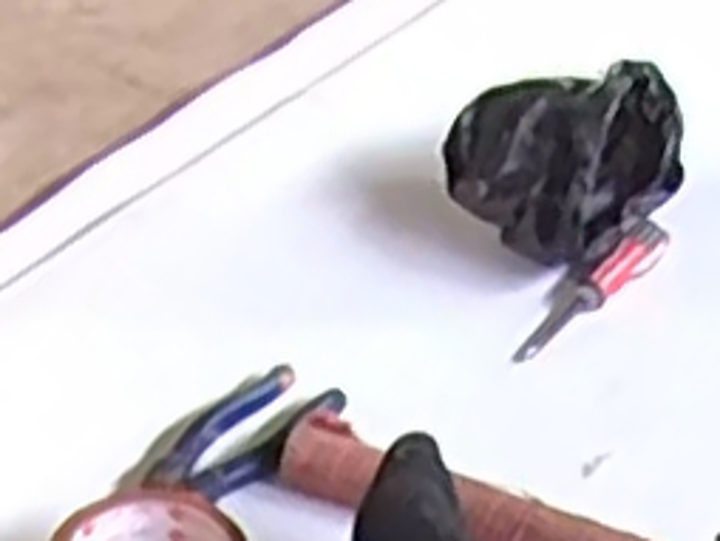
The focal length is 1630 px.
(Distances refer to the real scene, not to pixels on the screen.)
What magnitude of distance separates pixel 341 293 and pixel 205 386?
0.126 metres

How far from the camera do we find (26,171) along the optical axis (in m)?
1.226

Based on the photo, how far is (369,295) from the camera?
108.0 centimetres

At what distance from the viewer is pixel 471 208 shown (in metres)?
1.110

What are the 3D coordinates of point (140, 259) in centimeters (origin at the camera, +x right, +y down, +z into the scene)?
(-13.9, -0.7, 106.1)

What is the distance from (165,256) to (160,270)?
15 mm

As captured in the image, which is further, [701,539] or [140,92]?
[140,92]

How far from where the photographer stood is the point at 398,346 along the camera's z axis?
41.11 inches

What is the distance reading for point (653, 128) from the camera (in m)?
1.146

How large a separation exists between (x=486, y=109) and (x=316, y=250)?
0.486ft

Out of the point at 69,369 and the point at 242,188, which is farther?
the point at 242,188

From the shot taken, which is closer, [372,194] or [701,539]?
[701,539]

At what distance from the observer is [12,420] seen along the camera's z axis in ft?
3.061

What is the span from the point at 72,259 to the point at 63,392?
123 mm

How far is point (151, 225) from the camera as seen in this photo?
3.568 ft

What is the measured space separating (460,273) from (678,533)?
0.874 ft

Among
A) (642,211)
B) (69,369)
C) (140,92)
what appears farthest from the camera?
(140,92)

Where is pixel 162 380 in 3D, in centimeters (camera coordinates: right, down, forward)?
(-11.7, 6.7, 99.3)

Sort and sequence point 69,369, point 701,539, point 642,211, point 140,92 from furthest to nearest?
1. point 140,92
2. point 642,211
3. point 69,369
4. point 701,539

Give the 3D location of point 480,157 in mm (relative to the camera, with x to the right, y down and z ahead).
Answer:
(81, -76, 1103)

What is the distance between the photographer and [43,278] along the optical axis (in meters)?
1.036

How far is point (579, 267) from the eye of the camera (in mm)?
1065

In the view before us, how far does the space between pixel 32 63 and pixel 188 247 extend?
377mm
